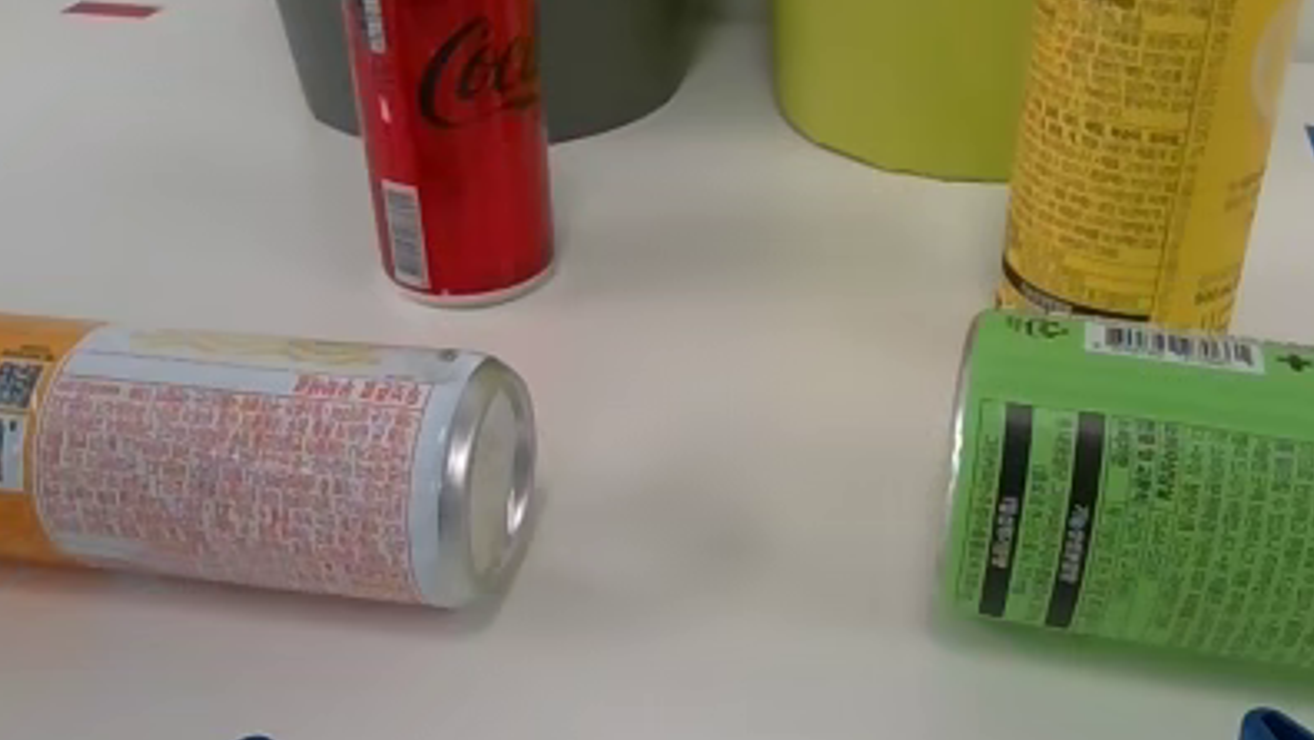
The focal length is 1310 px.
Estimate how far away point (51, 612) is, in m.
0.273
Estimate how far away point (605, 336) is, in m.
0.374
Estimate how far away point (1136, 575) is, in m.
0.239
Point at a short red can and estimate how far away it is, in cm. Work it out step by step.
Pixel: (436, 24)
Edges: (361, 116), (539, 93)
Apparent size = sqrt((539 - 361)^2 + (116 - 93)^2) = 179 px
Physical size: about 4.9 cm
Distance = focal length * physical size / apparent size = 1310 * 4.9 / 179 = 35.9 cm
